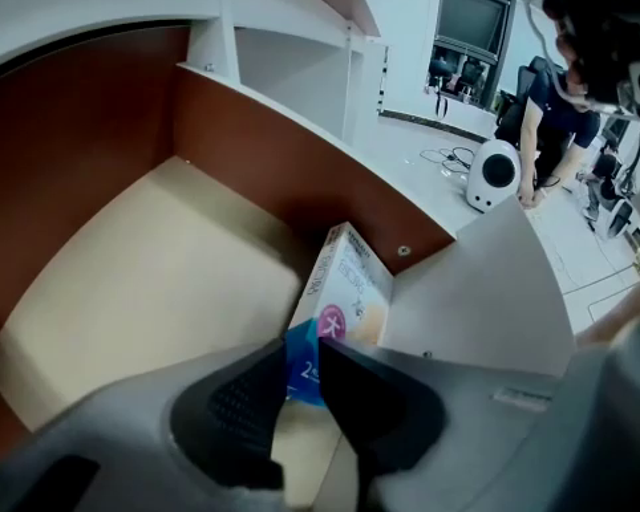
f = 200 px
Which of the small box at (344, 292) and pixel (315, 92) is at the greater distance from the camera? Pixel (315, 92).
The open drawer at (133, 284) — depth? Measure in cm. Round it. 11cm.
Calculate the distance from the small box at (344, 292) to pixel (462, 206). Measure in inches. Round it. 57in.
